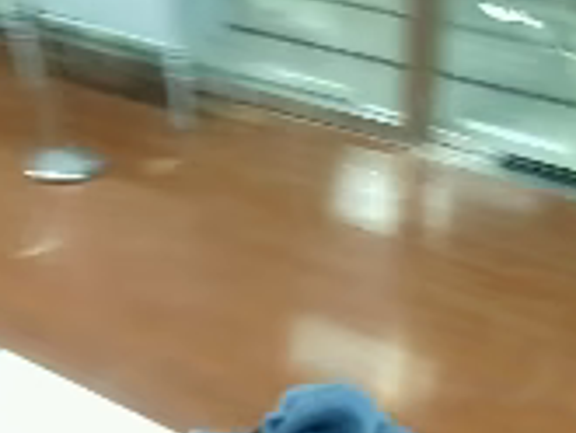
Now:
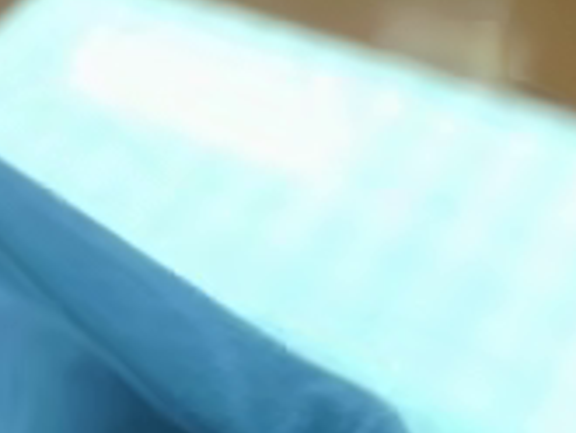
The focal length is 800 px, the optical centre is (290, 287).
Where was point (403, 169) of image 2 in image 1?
out of view
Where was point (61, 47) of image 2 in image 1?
out of view
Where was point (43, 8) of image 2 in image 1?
out of view
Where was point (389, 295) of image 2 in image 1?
out of view
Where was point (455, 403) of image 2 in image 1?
out of view
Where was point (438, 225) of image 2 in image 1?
out of view
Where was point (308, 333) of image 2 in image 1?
out of view
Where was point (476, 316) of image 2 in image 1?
out of view
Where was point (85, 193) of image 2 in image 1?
out of view
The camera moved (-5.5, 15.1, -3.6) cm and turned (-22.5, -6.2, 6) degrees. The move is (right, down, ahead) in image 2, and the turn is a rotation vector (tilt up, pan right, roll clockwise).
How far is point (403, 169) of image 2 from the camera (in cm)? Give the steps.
In image 1: out of view, so can't triangulate
Depth ≈ 80.4 cm
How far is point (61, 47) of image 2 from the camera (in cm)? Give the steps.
In image 1: out of view, so can't triangulate
Depth ≈ 94.9 cm
